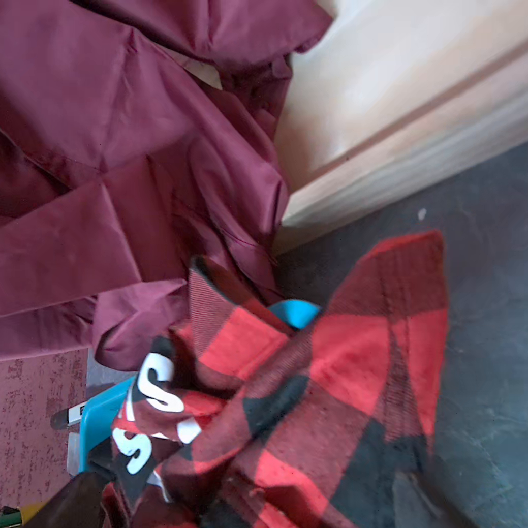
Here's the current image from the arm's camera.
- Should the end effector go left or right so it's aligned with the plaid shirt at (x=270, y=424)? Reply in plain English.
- Right, judging by the image.
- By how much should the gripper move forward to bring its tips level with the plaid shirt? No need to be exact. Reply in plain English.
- Roughly 6 cm.
